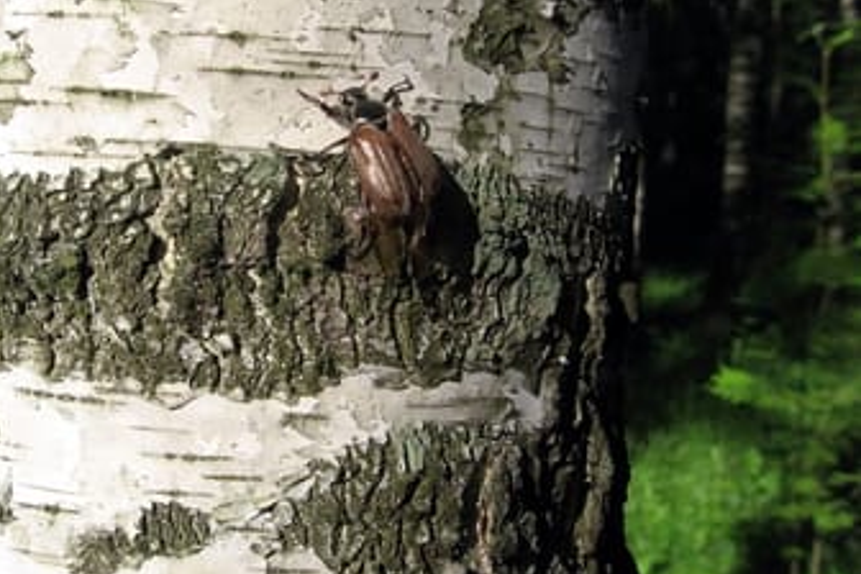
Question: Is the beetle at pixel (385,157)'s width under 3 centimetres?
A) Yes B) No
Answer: A

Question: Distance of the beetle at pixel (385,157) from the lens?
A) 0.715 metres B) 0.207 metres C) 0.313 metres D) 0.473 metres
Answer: C

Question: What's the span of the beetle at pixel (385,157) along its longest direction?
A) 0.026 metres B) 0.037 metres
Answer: A

